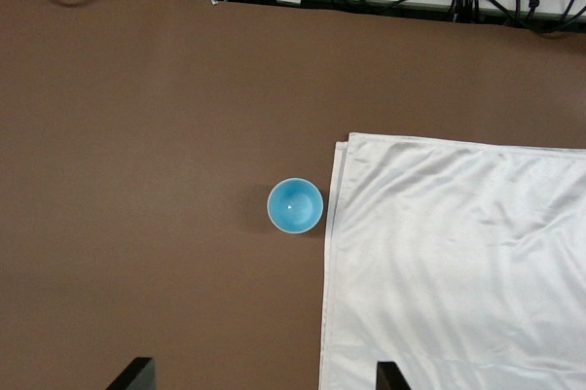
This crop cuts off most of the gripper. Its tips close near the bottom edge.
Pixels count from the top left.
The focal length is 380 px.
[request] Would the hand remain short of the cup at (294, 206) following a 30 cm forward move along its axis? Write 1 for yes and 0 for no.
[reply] 1
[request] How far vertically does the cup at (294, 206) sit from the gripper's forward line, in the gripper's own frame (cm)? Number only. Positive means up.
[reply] +7.0
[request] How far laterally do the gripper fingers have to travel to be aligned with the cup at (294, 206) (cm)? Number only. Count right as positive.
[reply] +1.6
